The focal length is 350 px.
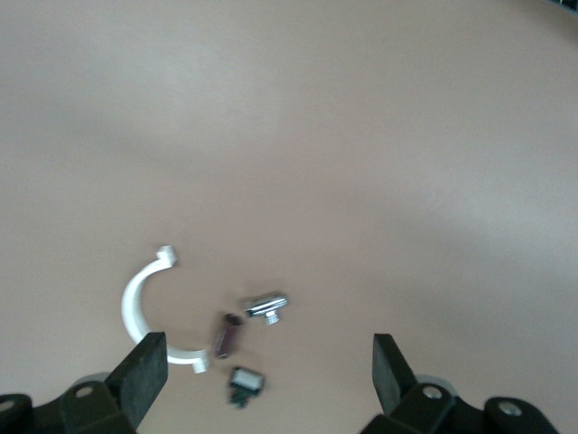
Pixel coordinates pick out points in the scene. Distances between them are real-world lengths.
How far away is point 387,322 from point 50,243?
52.1cm

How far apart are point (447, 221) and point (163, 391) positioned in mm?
517

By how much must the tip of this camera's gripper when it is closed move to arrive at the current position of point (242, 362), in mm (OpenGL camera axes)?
(-67, -160, -385)

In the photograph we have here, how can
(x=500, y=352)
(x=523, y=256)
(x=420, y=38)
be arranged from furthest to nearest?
1. (x=500, y=352)
2. (x=523, y=256)
3. (x=420, y=38)

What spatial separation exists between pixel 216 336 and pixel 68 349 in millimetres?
247

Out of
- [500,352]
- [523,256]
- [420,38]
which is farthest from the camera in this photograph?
[500,352]

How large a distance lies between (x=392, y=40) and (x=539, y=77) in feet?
0.628

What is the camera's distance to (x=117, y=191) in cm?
50.0

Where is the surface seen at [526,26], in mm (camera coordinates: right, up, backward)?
(287, 238, -425)

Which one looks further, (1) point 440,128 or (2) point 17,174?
(2) point 17,174

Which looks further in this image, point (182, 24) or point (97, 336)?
point (97, 336)

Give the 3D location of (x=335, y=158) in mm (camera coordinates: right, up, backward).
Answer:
(59, 84, -474)

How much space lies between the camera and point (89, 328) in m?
0.551

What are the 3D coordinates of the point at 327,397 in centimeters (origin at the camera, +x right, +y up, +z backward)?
(5.7, -28.1, -55.5)

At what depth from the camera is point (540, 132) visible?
0.452 m

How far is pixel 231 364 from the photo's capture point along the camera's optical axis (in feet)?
1.809

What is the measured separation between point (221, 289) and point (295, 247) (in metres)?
0.130

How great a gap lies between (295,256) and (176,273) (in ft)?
0.594

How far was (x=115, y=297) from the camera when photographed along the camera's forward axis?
21.12 inches

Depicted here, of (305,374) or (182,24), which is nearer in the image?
(182,24)

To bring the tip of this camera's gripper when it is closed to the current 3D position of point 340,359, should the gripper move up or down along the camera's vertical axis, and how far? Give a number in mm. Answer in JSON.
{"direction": "down", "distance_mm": 152}

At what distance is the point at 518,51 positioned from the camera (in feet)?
1.416

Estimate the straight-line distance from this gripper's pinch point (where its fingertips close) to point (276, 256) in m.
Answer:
0.345

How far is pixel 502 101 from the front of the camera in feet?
1.464

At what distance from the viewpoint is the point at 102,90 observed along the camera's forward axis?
0.470 m

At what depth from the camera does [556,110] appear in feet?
1.460

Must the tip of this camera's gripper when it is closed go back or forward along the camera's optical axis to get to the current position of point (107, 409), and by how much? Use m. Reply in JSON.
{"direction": "back", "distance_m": 0.069}
